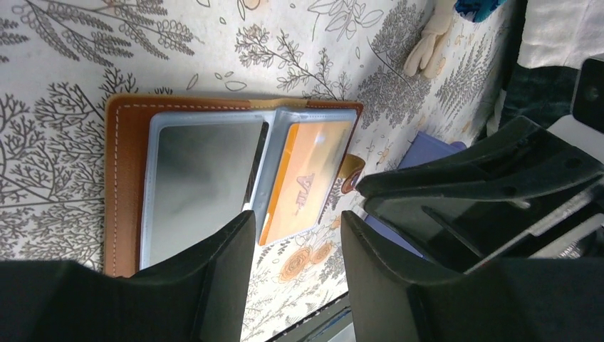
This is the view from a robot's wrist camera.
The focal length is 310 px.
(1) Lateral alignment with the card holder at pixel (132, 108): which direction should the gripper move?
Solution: Left
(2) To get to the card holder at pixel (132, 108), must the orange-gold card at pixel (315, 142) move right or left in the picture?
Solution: Left
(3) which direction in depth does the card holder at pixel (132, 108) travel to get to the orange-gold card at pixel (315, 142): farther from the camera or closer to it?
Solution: Farther
